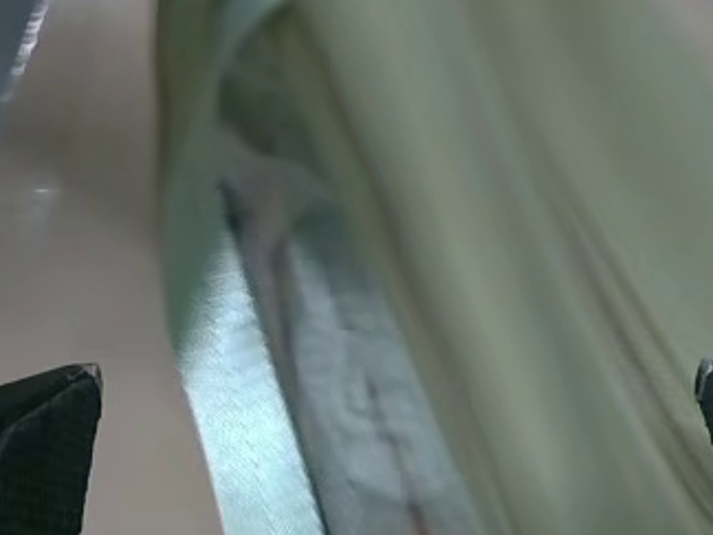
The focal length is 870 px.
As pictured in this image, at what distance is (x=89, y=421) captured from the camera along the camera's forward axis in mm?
97

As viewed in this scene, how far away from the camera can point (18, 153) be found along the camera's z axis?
28.9 centimetres

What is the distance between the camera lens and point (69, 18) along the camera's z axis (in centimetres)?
32.4

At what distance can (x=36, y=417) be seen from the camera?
81mm

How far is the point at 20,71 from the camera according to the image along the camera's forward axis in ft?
1.015
